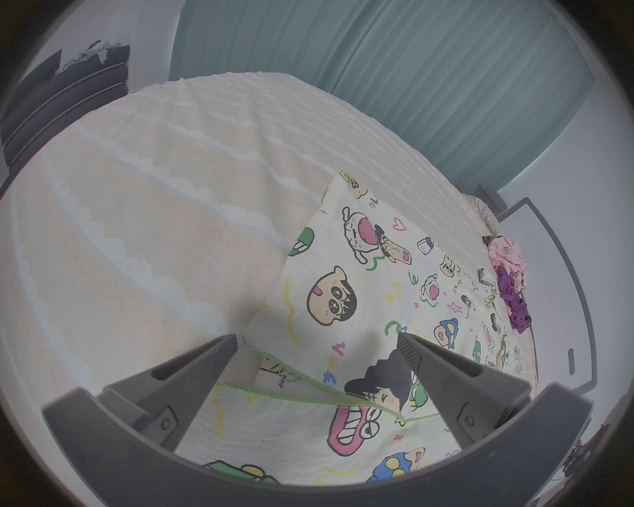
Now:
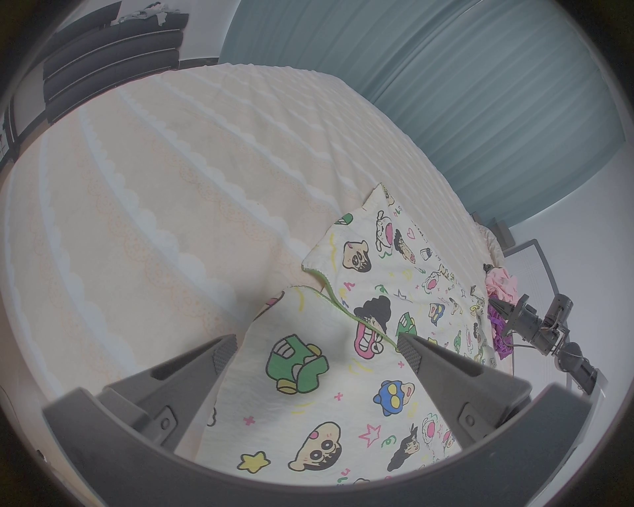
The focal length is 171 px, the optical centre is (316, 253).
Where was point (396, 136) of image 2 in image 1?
[359, 120]
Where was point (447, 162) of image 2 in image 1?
[420, 138]
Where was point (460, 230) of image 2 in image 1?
[451, 206]
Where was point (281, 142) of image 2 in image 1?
[189, 155]
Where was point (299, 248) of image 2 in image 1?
[203, 318]
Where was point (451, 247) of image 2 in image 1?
[447, 230]
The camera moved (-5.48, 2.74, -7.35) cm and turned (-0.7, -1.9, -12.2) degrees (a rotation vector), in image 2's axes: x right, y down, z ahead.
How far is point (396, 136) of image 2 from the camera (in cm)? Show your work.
In image 1: (359, 120)
Lens distortion: too large to triangulate
Estimated depth ~ 63.8 cm
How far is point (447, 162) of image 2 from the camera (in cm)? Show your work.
In image 1: (420, 138)
Lens distortion: too large to triangulate
Estimated depth ~ 106.8 cm
